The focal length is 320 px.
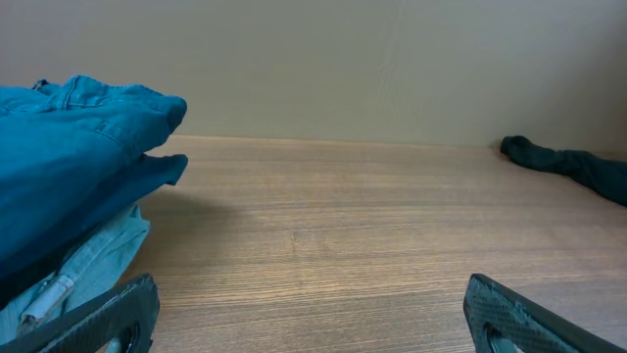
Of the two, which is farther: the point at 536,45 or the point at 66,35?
the point at 536,45

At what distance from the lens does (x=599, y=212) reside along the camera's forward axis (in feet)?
1.727

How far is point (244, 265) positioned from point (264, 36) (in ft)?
1.225

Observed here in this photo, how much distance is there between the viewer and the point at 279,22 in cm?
51.2

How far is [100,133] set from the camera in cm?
22.1

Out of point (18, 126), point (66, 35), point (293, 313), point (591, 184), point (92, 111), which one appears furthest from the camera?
point (591, 184)

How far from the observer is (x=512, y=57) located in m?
0.617

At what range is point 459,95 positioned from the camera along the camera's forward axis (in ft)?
2.106

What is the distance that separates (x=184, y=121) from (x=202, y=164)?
0.400 ft

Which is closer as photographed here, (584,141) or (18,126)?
(18,126)

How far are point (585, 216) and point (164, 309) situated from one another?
2.034 ft

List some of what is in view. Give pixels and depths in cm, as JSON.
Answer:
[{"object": "plain beige wall", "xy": [323, 59], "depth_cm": 55.7}]

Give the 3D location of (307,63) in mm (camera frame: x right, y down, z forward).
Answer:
(-13, -199, 555)

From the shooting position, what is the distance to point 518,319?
0.071 m

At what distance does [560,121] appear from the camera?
0.724 m

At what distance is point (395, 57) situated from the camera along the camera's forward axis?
577mm

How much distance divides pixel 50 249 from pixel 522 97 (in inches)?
31.60

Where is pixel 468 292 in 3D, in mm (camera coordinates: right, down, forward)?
(46, 34, 94)
